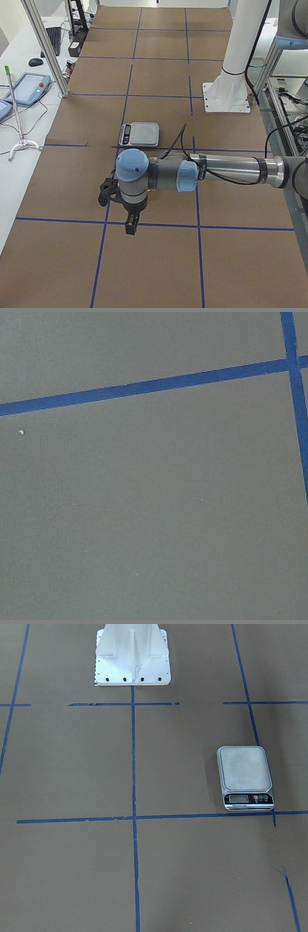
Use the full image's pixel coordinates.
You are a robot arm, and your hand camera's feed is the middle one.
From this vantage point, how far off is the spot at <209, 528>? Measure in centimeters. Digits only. 36.6
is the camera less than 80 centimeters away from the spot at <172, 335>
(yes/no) yes
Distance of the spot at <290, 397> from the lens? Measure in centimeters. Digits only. 35.2
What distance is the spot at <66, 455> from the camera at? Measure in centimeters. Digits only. 39.1
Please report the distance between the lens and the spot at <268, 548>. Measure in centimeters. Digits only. 35.6
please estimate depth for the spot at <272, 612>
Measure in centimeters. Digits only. 35.5
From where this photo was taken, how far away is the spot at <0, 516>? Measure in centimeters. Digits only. 40.3
